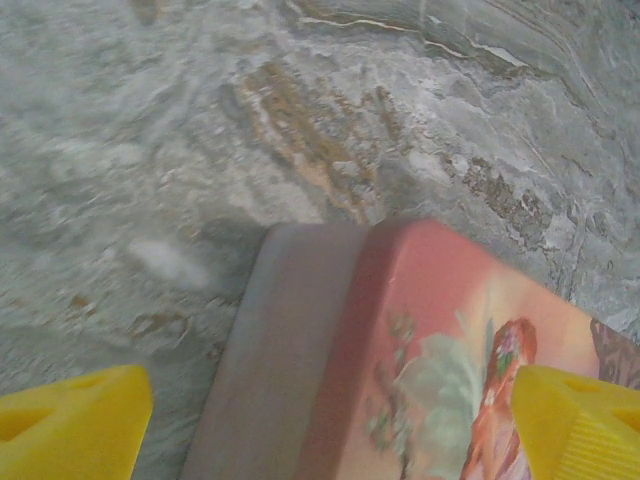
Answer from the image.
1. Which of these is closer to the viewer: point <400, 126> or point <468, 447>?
point <468, 447>
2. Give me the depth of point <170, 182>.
15.2 cm
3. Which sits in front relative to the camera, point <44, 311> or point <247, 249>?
point <44, 311>
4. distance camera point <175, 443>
15.8 cm
